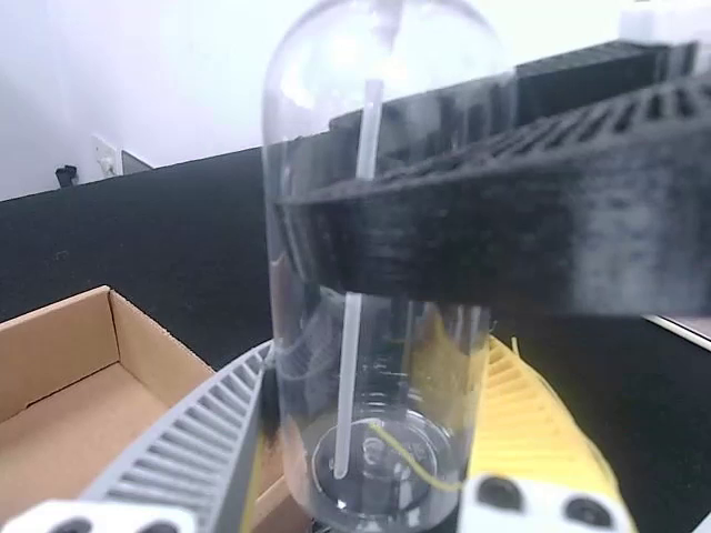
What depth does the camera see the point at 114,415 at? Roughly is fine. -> about 27 cm
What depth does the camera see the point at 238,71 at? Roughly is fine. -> about 93 cm
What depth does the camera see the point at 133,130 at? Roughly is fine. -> about 127 cm
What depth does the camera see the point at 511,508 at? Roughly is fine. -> about 7 cm
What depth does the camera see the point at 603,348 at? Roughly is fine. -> about 37 cm
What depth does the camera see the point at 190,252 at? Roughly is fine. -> about 41 cm
